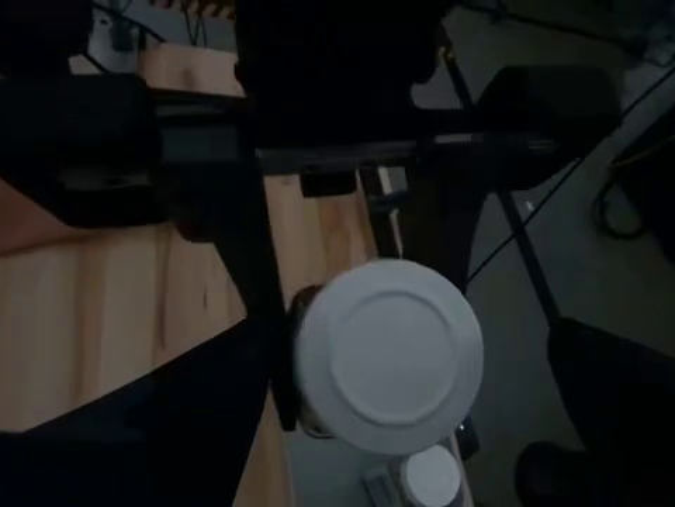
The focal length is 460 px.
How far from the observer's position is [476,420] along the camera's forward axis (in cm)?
139.1

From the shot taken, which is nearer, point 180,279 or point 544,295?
point 180,279

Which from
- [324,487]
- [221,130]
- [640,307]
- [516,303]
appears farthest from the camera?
[640,307]

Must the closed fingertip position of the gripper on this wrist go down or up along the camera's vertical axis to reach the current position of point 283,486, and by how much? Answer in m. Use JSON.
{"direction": "down", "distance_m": 0.189}

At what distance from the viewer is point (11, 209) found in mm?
452

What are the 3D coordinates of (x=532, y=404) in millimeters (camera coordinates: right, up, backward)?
(649, -503, -1466)

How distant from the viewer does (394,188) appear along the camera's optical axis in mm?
607

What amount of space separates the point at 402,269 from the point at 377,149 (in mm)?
60

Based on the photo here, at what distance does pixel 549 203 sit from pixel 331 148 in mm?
2096

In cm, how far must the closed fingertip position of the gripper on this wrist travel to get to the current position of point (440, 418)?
2.2

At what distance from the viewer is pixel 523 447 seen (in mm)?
1381

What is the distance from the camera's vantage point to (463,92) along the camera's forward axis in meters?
2.24

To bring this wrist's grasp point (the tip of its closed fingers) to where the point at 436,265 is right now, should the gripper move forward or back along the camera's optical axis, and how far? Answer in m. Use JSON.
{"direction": "forward", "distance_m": 0.041}

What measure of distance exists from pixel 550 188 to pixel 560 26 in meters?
1.45

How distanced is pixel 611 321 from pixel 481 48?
1.64 meters

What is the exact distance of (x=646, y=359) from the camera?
0.08 meters

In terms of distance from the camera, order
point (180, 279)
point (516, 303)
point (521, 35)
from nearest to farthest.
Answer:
point (180, 279) < point (516, 303) < point (521, 35)

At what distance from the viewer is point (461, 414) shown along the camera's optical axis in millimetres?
111

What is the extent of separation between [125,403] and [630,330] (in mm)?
2085

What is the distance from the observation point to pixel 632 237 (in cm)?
202.0

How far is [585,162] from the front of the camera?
2.22 meters

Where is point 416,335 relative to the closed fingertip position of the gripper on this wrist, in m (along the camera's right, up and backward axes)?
(0.000, -0.001, -0.002)

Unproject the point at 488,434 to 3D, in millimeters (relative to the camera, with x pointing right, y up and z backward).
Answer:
(470, -561, -1378)

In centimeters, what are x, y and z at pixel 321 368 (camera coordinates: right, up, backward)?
(-0.4, -2.7, -10.9)

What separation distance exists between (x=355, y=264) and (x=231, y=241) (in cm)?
41.8

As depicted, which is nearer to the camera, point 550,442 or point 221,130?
point 221,130

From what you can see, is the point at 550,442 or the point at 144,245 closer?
the point at 144,245
